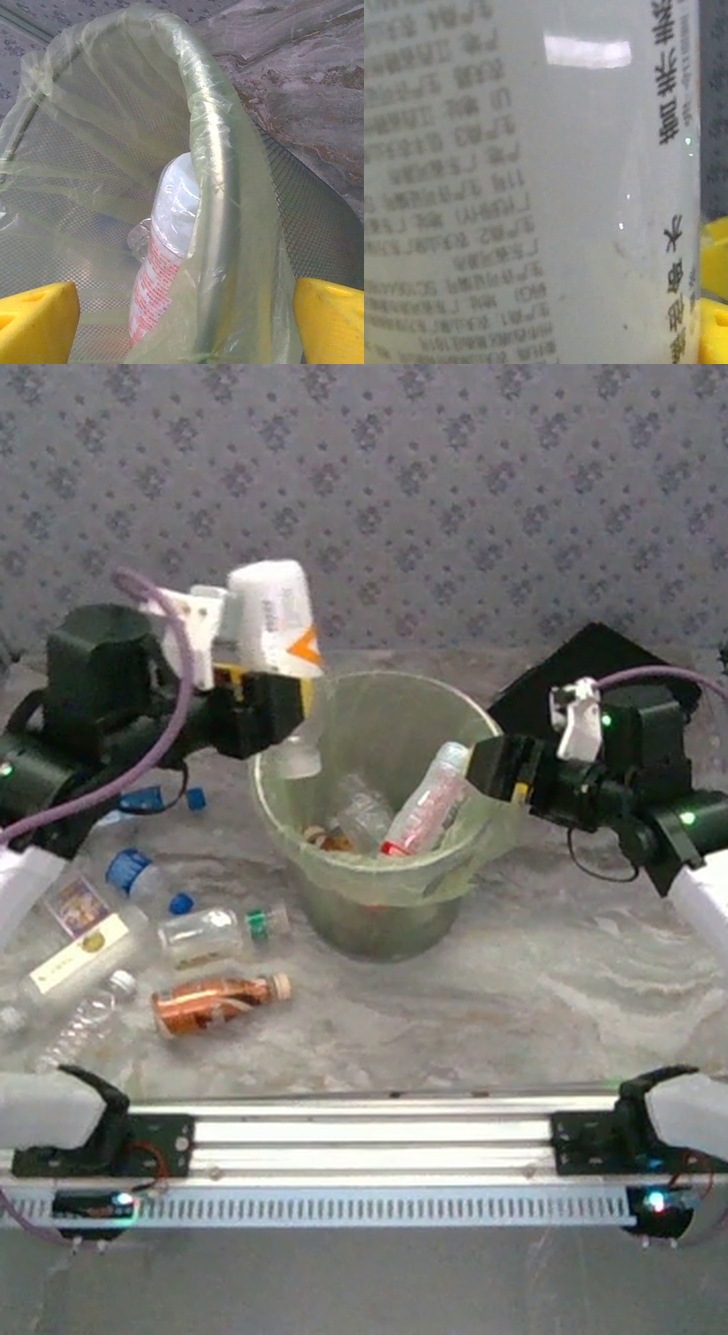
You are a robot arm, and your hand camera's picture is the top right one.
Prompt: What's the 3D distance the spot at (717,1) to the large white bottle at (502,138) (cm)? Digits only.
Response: 79.7

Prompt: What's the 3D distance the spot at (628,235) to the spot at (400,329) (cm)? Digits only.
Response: 3.3

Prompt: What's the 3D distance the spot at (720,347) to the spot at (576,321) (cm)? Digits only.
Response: 2.8

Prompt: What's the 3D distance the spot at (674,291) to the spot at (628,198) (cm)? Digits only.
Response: 1.9

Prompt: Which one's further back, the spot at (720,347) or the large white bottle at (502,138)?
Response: spot at (720,347)

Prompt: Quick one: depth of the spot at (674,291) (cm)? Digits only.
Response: 6.6

